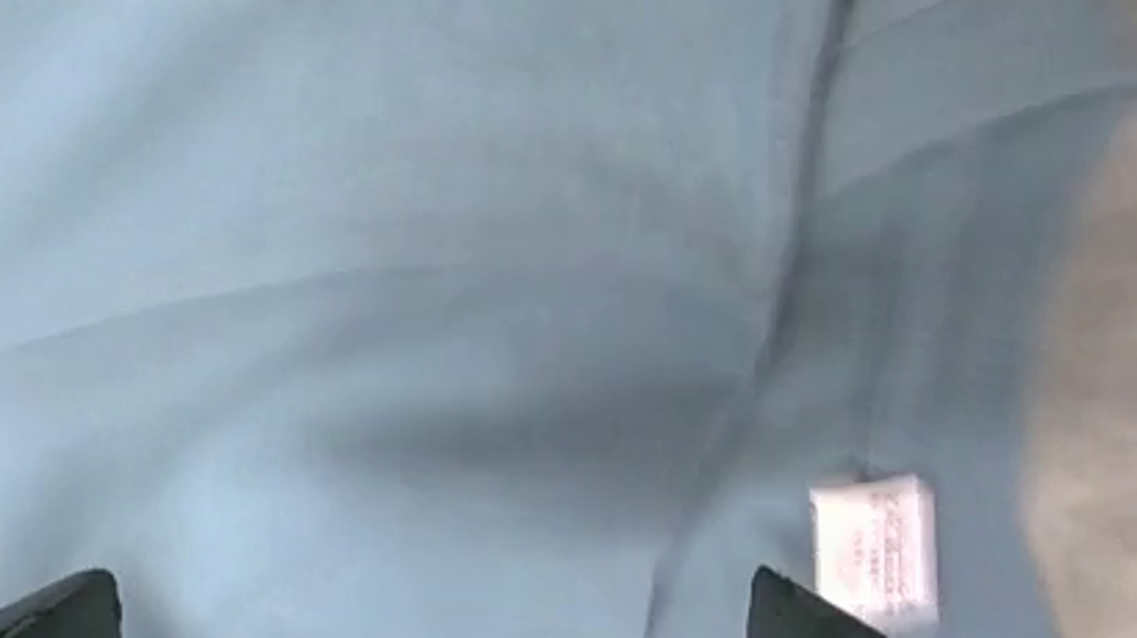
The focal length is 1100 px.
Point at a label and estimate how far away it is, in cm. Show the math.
Pixel: (872, 525)
Edge pixels: (818, 556), (937, 551)
Apparent size = √((937 − 818)² + (556 − 551)²) = 119 px
Actual size ≈ 2.3 cm
Distance from the camera = focal length × actual size ÷ apparent size = 1100 × 2.3 ÷ 119 = 21.3 cm
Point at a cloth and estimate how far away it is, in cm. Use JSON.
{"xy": [384, 234], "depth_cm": 20.4}
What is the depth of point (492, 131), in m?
0.197
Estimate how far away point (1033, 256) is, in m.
0.193
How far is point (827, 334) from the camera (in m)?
0.200
